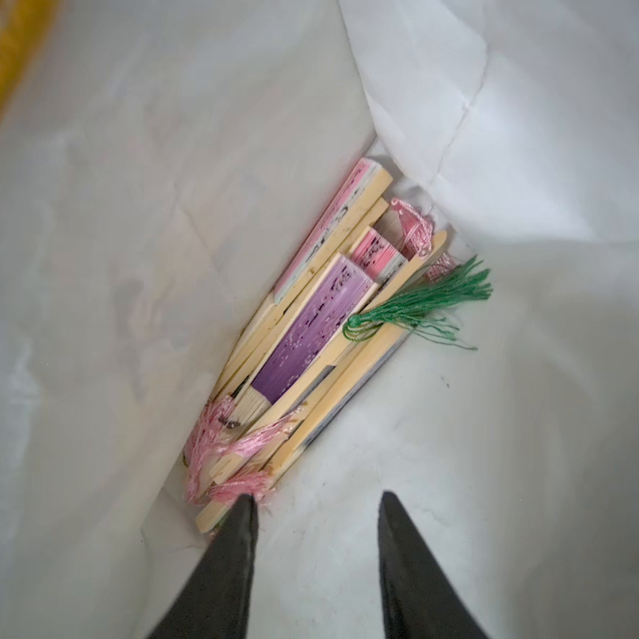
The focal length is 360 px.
In this photo, which way should my eyes move to go from the pink tassels located at (205, 441) to the folding fans located at (321, 328), right or left? Answer: Right
If the photo were cut along a vertical line running between the folding fans located at (321, 328) and the green tassel located at (421, 300), which piece would hold the folding fans located at (321, 328), the right or left one? Answer: Left
Seen from the camera, does reaching the pink tassels located at (205, 441) from its left put the hand between the green tassel located at (421, 300) and the pink tassels located at (205, 441)? Answer: No
